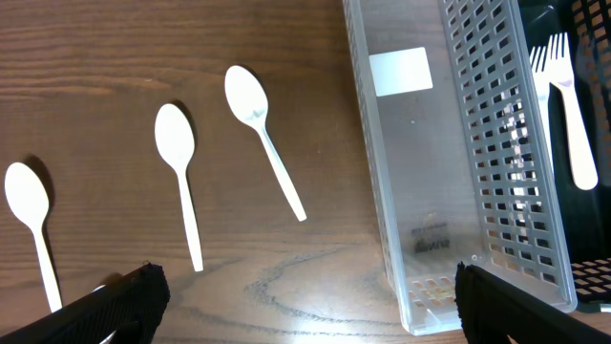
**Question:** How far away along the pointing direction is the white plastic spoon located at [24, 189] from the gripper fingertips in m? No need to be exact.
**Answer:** 0.20

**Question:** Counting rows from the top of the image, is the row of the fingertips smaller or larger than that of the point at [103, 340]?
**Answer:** smaller

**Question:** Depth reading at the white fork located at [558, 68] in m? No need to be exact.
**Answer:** 0.31

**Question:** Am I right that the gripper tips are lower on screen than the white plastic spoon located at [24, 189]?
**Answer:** yes

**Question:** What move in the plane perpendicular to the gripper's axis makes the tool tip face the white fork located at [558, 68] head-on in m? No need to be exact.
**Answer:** right by 0.26 / up by 0.03

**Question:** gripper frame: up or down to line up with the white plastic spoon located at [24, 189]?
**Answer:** down

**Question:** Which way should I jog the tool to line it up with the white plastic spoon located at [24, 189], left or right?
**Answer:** left

